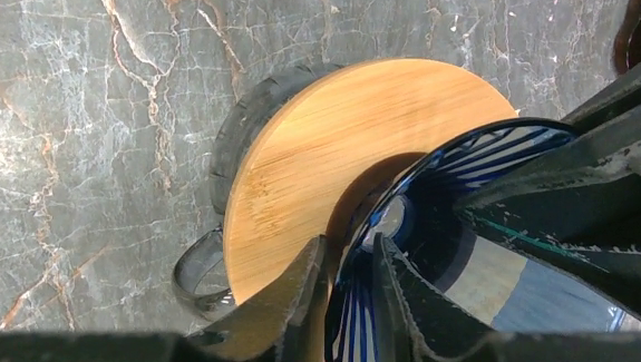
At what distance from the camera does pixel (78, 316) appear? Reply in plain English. The camera is 0.238 metres from pixel (78, 316).
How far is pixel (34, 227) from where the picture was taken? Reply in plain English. 0.222 metres, roughly.
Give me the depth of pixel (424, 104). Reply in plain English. Roughly 0.147 metres.
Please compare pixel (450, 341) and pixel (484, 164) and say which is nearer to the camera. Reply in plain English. That would be pixel (450, 341).
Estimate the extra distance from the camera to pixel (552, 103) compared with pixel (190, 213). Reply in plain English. By about 0.070 metres.
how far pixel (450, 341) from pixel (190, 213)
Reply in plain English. Close to 0.194 metres.
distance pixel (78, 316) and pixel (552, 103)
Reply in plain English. Straight line: 0.307 metres.
